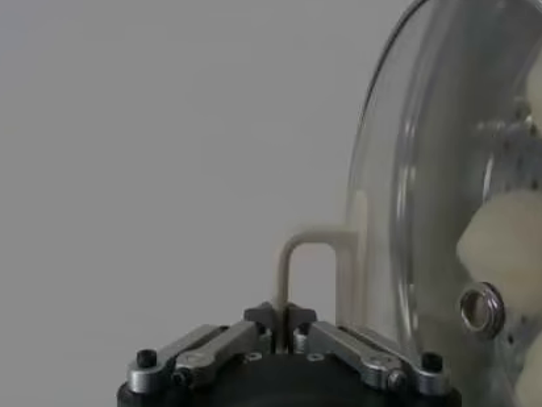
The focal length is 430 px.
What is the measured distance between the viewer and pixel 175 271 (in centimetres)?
48.2

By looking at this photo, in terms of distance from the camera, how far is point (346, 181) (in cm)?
50.0

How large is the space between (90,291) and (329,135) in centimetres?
32.7

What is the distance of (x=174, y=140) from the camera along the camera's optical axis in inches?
19.53

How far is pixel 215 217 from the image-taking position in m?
0.49

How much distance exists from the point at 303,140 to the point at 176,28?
0.654 feet

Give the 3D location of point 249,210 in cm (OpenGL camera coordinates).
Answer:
(-2.5, -0.8, -49.2)

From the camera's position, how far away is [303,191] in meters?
0.50

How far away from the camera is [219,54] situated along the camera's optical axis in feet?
1.66

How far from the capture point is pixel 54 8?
0.50 meters

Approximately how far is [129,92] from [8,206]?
19.2 cm

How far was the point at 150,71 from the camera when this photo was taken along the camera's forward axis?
0.50m

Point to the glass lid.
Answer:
(408, 204)

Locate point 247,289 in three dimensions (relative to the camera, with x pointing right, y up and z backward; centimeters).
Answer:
(-2.6, -9.6, -48.3)

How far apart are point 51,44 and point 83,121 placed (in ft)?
0.33
